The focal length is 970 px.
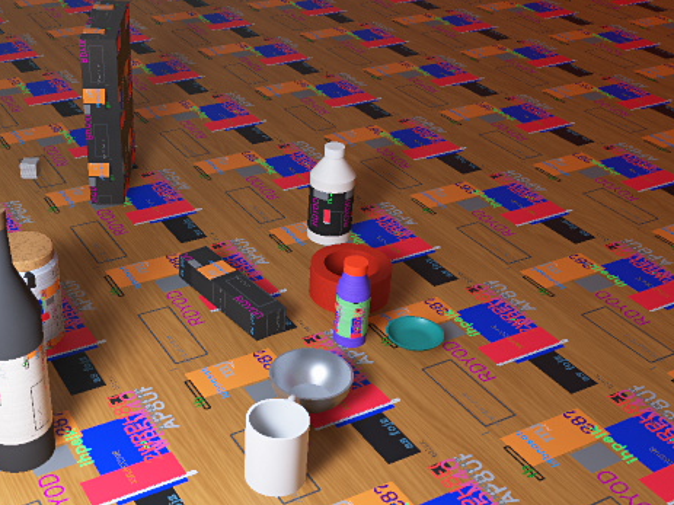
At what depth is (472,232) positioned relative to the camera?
1.550m

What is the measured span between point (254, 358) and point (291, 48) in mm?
1192

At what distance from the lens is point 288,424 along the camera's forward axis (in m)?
1.050

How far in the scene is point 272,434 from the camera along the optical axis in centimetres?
106.0

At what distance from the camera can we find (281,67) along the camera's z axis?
2.142 m

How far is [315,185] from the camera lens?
144.7 centimetres

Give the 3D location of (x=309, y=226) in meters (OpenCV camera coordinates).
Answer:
(-0.043, -0.040, 1.490)

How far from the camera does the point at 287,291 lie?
136.5 centimetres

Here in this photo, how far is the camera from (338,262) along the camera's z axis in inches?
54.66

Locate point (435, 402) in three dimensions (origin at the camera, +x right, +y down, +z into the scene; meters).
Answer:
(0.117, 0.179, 1.179)

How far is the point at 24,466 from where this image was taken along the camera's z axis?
1.018 m

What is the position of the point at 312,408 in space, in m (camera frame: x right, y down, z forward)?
(-0.028, 0.178, 1.111)

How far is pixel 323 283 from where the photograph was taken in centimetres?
131.6
